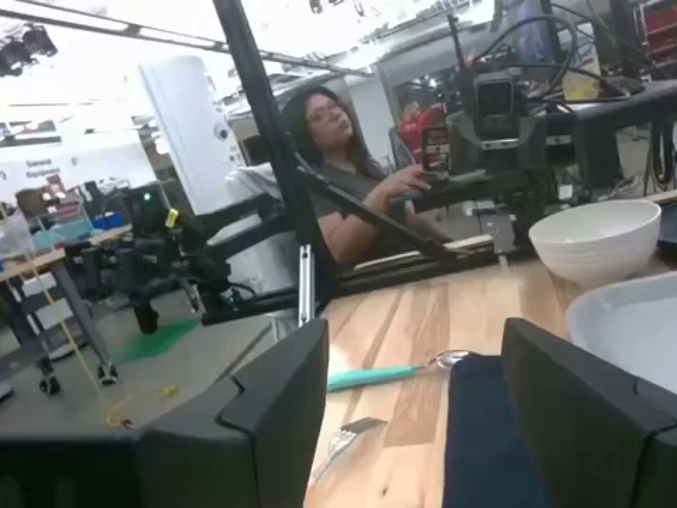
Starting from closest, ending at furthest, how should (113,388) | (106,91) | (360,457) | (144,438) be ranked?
(144,438) < (360,457) < (113,388) < (106,91)

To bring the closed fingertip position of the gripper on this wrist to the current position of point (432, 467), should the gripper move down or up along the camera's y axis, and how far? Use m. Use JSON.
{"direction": "down", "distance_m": 0.149}

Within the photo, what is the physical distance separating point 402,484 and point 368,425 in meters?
0.09

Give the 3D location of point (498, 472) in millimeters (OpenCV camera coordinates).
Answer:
(115, 156, 320)

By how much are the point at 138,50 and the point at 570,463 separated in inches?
185.34

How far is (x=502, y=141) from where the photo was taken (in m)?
0.55

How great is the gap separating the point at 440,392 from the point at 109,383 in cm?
304.0

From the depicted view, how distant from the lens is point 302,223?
0.82 meters

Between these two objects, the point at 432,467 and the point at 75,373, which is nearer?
the point at 432,467

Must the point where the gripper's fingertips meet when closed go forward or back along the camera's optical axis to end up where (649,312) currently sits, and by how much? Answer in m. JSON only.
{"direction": "forward", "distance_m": 0.339}

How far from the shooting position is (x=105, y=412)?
8.497 feet

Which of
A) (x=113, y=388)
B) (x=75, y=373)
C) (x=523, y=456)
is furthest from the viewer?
(x=75, y=373)

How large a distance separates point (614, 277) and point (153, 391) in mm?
2639

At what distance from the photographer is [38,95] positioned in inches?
152.49

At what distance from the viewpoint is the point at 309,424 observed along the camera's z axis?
3.42 inches

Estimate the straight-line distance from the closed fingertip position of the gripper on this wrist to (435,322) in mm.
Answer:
508

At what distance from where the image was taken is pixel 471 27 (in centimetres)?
411.9

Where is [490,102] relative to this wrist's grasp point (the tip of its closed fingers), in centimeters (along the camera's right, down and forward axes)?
(16.7, -20.5, 44.4)

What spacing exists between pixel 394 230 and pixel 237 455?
2.364 ft

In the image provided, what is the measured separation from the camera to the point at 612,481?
63 mm

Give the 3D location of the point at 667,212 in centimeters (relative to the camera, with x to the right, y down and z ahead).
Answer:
(47.5, -6.0, 62.6)

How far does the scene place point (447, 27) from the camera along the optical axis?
4.14 metres

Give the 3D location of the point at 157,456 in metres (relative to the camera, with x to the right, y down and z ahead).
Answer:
(-0.015, 0.016, 0.038)

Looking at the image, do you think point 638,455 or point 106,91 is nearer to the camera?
point 638,455

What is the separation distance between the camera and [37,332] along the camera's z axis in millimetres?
2768

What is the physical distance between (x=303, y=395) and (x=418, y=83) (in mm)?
4552

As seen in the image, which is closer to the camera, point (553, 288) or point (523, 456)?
point (523, 456)
